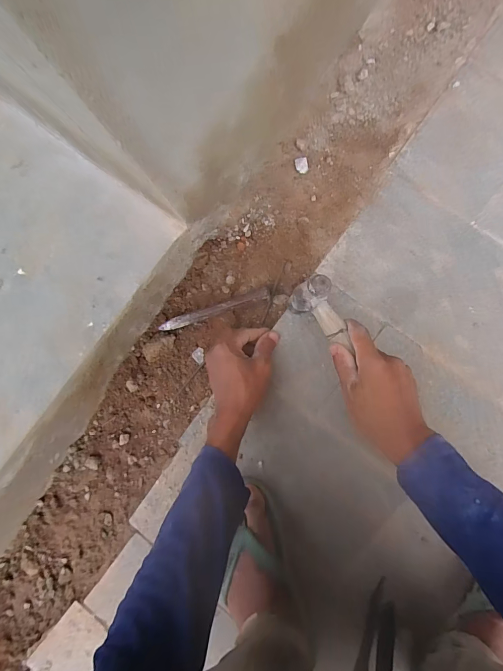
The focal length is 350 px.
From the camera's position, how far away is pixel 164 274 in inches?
18.39

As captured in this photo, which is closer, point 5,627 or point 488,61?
point 488,61

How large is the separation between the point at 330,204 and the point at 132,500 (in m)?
0.516

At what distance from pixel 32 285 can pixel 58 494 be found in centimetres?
34.6

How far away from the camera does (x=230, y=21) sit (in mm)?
277

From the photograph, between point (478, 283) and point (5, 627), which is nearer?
point (478, 283)

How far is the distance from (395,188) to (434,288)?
13.3cm

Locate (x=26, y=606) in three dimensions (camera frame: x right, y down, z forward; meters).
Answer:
(-0.372, 0.447, 0.591)

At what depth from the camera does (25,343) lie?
45.2 cm

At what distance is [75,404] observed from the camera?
490mm

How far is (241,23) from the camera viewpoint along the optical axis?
0.285 metres

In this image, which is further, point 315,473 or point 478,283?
point 315,473

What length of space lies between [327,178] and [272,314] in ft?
0.637

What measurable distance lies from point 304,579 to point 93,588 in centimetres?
31.8

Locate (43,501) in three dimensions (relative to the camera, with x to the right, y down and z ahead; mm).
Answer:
(-342, 272, 586)

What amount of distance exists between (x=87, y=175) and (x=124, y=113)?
0.235m

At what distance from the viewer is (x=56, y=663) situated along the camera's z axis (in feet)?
1.836

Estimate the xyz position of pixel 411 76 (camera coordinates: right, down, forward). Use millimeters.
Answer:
(201, -326, 439)

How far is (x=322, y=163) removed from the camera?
465 mm

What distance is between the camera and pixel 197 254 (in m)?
0.497

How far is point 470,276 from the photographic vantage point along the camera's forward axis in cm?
42.4
